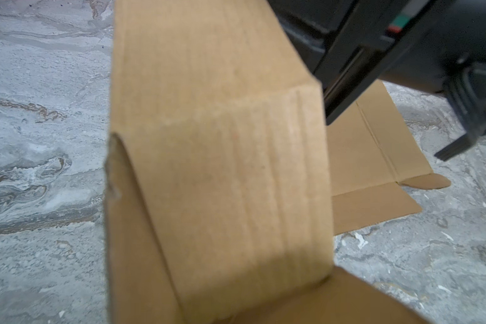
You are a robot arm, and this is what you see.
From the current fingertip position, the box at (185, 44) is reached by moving 2 cm to the left, 9 cm up and 1 cm forward.
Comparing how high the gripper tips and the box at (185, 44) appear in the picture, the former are lower.
